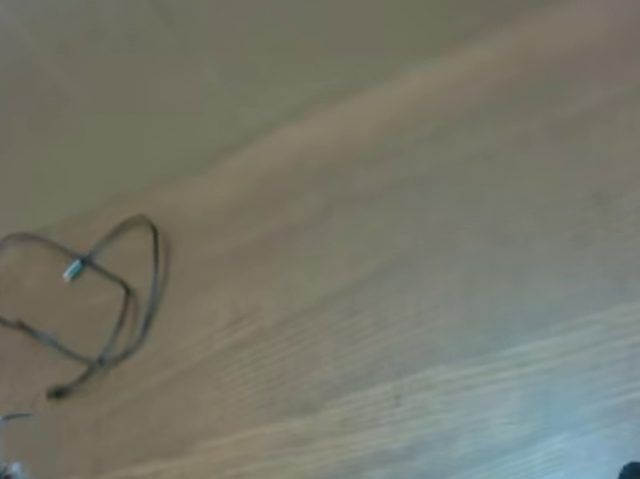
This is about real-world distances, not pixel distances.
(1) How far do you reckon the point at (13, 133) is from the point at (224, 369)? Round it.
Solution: 39 cm
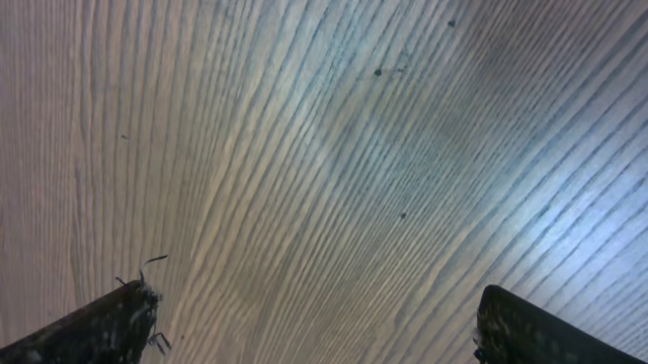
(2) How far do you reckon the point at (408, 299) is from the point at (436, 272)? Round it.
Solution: 3 cm
